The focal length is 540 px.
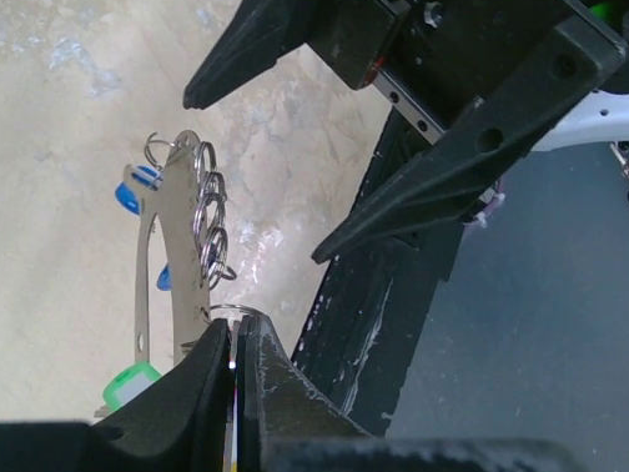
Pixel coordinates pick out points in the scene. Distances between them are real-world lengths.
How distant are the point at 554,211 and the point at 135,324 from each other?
1.607 ft

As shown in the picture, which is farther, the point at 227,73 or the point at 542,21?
the point at 227,73

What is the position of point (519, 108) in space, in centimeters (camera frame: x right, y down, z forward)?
(7.1, -4.4, 19.3)

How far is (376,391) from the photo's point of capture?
0.501m

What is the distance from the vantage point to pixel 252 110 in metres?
0.486

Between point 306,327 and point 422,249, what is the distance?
0.486 feet

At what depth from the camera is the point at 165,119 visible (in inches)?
17.52

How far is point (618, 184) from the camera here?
0.709 meters

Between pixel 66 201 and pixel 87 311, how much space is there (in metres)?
0.086

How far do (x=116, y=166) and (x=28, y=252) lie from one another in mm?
95

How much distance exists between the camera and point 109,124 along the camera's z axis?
1.384 ft

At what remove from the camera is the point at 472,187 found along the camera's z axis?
0.230m

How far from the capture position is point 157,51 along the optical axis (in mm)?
450

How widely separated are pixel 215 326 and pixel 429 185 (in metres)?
0.112

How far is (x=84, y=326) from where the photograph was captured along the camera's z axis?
394 millimetres

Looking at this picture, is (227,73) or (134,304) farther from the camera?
(134,304)

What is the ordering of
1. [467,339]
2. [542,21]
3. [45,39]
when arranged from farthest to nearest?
[467,339], [45,39], [542,21]

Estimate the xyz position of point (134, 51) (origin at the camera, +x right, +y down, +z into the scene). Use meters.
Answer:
(-0.152, -0.155, 0.440)

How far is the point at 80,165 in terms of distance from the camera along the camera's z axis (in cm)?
40.7

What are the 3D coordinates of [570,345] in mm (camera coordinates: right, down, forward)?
(287, 123, 630)

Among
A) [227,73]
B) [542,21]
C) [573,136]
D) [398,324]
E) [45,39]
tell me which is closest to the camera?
[542,21]

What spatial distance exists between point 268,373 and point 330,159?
43.2 cm

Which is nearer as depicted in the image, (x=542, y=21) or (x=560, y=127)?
(x=542, y=21)
